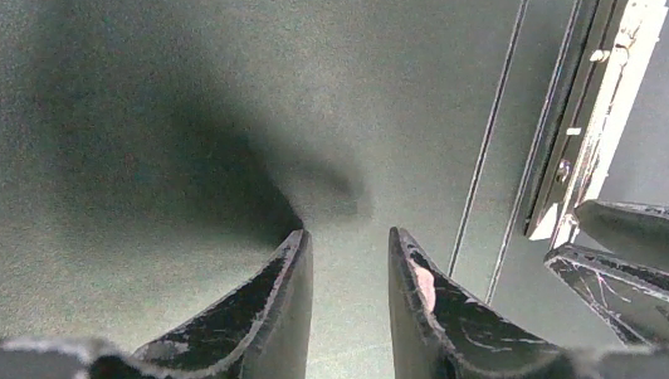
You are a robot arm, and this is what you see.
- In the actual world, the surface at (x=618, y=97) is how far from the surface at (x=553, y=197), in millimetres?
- 39 millimetres
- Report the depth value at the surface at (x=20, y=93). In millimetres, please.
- 107 millimetres
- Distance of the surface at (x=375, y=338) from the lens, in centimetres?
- 18.4 centimetres
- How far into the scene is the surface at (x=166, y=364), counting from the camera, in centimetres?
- 6.7 centimetres
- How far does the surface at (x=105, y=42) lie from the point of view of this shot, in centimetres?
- 11.0 centimetres
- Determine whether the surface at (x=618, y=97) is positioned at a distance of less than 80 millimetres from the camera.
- No
